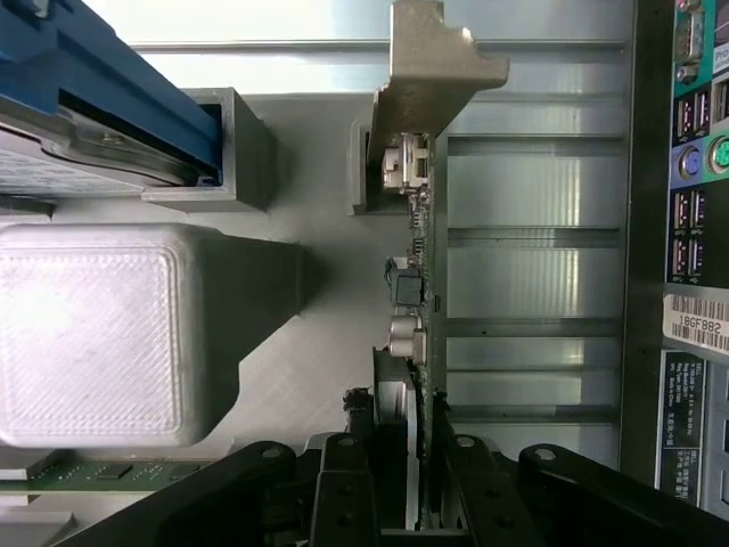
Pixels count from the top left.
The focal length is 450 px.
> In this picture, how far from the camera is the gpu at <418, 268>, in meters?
0.133
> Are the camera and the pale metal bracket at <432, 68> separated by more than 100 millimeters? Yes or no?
No.
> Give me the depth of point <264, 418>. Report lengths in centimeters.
19.8
